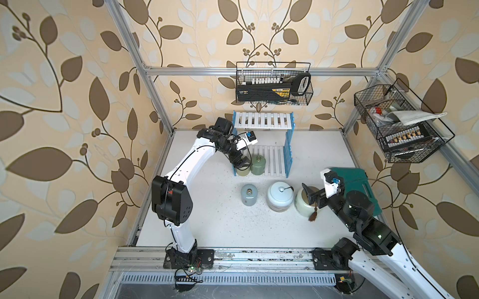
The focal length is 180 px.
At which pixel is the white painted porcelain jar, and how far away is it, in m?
(280, 194), 0.822 m
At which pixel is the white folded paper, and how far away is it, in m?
(408, 117), 0.647 m
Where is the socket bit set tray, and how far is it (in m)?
(415, 135), 0.666 m
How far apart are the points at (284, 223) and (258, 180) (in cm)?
25.3
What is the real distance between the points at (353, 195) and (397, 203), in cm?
53.5
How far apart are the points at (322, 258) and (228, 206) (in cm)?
45.7
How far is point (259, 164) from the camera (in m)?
0.939
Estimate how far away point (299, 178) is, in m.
1.000
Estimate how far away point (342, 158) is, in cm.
109.4
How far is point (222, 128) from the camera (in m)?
0.683
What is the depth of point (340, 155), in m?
1.105
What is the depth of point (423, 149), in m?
0.655
